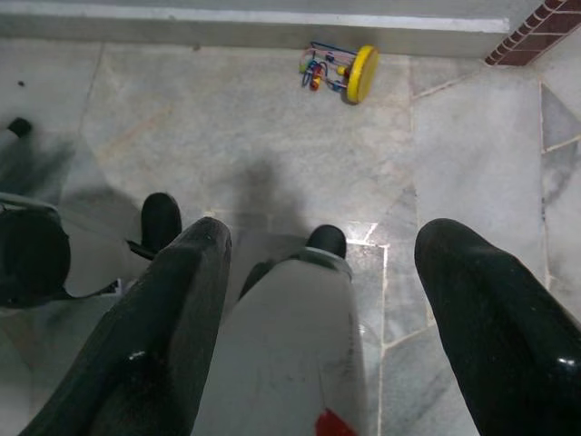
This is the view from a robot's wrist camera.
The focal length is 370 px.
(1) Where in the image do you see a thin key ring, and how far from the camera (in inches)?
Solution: I can't see the thin key ring here.
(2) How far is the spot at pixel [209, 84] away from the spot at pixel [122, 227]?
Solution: approx 12.3 inches
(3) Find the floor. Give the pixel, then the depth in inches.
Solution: [273, 136], 25.9 inches
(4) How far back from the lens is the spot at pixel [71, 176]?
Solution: Looks like 27.4 inches.
